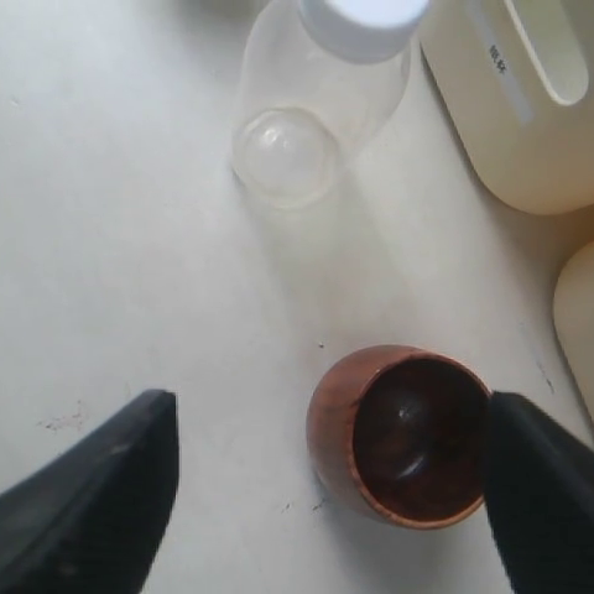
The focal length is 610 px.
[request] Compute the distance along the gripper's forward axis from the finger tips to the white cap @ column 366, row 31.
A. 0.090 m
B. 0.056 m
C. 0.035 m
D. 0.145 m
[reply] A.
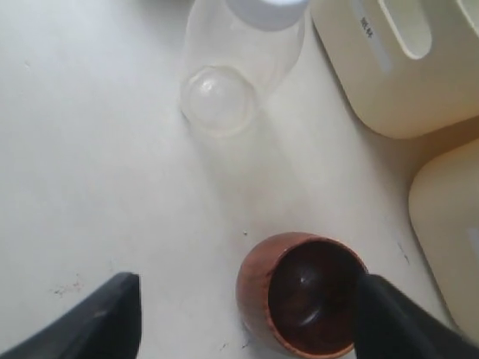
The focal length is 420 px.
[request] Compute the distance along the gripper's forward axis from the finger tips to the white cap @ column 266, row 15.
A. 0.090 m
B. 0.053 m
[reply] A.
